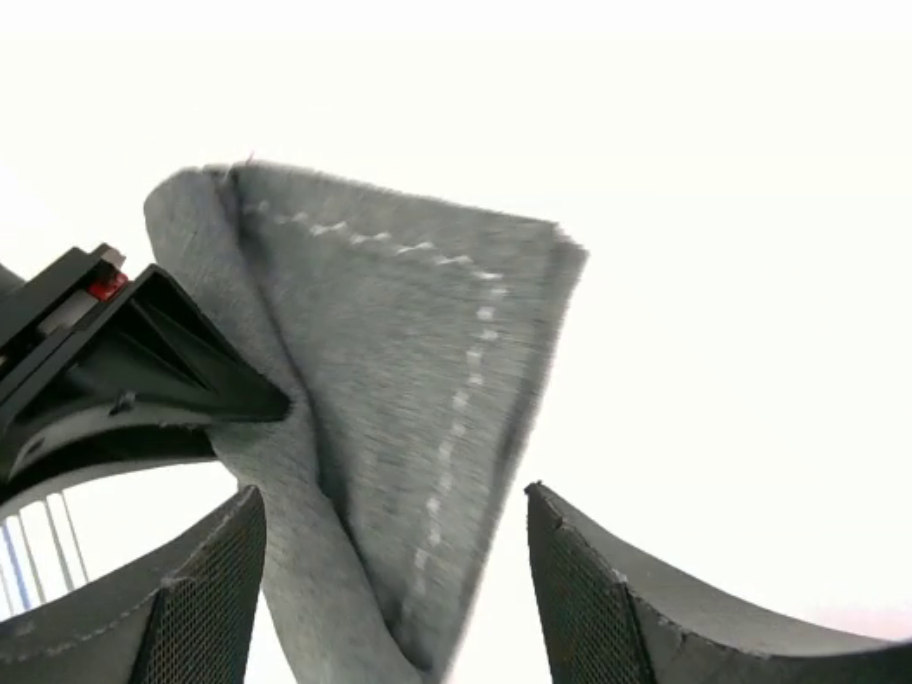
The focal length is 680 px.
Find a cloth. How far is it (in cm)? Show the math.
Location: (402, 316)
Edge pixels: (278, 635), (373, 189)
Size in the image = sqrt((373 - 278)^2 + (635 - 189)^2) = 456 px
Actual size: about 18.8 cm
Distance from the camera = focal length * actual size / size in the image = 680 * 18.8 / 456 = 28.0 cm
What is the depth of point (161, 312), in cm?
25.9
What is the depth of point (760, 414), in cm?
21.7
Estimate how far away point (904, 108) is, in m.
0.20
